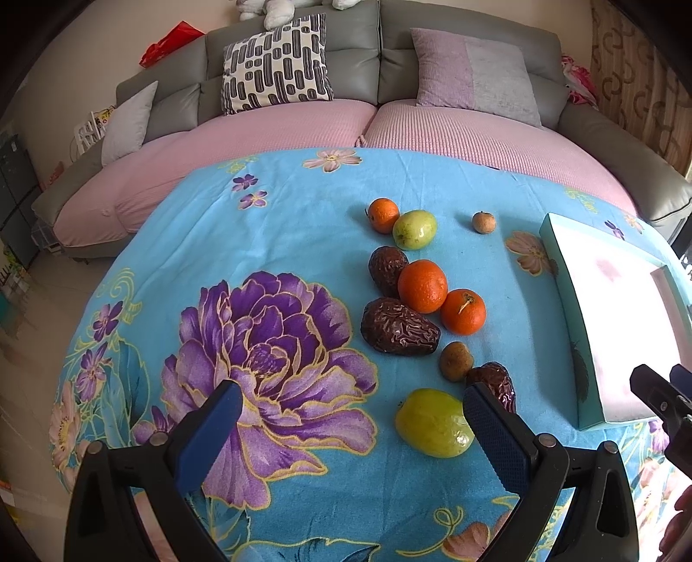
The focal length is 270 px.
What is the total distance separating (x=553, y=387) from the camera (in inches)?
6.04

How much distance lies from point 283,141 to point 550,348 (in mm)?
555

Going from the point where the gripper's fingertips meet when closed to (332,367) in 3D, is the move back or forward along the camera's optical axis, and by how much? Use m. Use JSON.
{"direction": "forward", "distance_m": 0.048}

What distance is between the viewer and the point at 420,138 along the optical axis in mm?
427

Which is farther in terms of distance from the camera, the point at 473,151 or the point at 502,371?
the point at 473,151

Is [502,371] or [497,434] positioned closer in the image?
[497,434]

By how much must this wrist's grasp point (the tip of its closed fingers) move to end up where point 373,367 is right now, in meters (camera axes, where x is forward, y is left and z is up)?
(0.047, -0.016, -0.008)

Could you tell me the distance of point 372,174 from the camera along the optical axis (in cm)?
32.4

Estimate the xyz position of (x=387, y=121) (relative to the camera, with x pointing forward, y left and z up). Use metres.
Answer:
(0.514, -0.086, 0.432)

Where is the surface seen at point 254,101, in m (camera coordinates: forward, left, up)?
(0.620, 0.307, 0.648)

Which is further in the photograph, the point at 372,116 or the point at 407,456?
the point at 372,116

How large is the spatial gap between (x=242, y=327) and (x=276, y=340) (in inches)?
1.24

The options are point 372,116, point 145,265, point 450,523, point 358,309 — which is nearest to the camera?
point 450,523

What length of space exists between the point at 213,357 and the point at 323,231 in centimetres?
16.0

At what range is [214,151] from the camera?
480 mm

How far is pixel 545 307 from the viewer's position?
0.639 feet

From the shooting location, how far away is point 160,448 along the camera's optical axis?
56mm

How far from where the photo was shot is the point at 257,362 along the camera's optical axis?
0.183 meters

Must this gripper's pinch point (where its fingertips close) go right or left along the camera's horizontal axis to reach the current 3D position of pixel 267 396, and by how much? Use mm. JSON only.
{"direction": "left", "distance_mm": 57}

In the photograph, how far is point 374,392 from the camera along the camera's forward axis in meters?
0.168

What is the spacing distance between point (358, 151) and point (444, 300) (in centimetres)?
30.6

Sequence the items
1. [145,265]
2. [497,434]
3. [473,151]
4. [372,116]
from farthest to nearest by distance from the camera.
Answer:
[372,116]
[473,151]
[145,265]
[497,434]

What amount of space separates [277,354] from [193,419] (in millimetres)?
114

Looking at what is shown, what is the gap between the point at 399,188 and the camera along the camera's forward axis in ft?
0.997

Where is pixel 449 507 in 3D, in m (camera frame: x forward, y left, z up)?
(0.116, -0.059, -0.121)

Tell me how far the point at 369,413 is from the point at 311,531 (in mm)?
87

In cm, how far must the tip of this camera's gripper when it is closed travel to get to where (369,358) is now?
5.3
